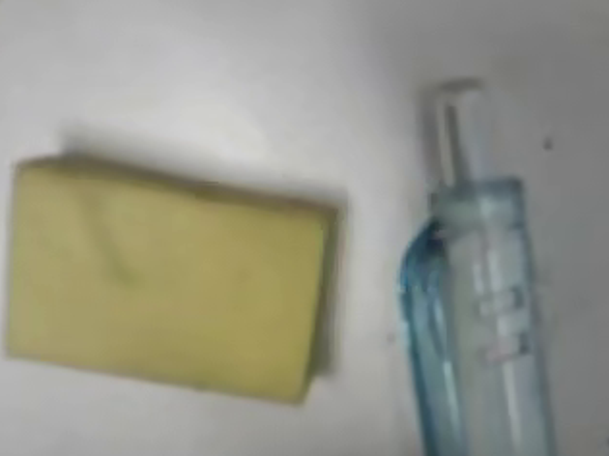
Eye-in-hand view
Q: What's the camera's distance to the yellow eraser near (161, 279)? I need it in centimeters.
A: 10.3 centimeters
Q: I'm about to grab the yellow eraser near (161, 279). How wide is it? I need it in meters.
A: 0.022 meters
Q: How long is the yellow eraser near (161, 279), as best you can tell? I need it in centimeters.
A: 3.3 centimeters
